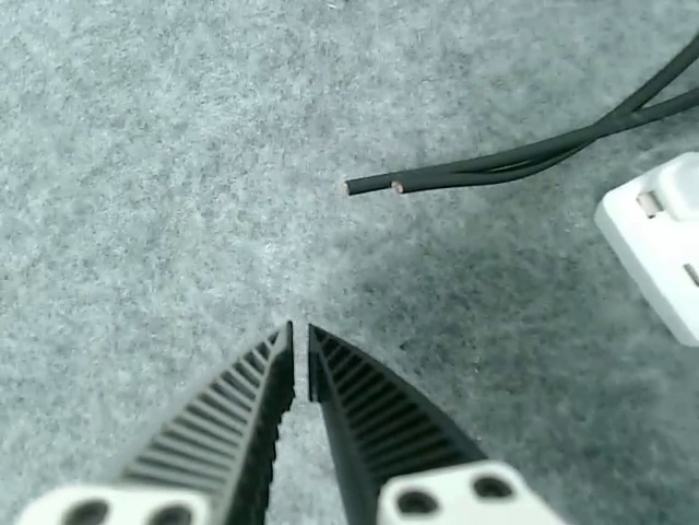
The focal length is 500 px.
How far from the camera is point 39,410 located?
0.16 meters

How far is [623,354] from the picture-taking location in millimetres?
133

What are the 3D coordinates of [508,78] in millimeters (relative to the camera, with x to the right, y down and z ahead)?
(47, -50, 139)

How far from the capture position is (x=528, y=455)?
5.25 inches

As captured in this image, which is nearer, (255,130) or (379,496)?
(379,496)

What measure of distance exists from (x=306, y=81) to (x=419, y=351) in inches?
3.46

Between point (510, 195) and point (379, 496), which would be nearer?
point (379, 496)

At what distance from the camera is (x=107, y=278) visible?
0.525ft

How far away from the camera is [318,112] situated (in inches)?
5.97

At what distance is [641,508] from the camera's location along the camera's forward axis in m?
0.13

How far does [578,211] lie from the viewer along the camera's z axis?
0.14 meters

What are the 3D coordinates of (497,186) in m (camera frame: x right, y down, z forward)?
(0.044, -0.020, 0.138)

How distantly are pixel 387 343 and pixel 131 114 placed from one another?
0.371ft

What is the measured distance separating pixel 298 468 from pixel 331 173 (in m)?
0.09

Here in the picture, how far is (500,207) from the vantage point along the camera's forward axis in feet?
0.45

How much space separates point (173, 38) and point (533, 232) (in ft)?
0.43

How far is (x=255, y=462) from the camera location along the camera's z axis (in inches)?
3.41

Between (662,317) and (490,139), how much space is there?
6.5cm

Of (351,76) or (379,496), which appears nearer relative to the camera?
(379,496)

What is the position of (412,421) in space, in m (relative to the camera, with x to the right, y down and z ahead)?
(0.013, 0.030, 0.092)

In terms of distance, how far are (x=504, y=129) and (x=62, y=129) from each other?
143mm
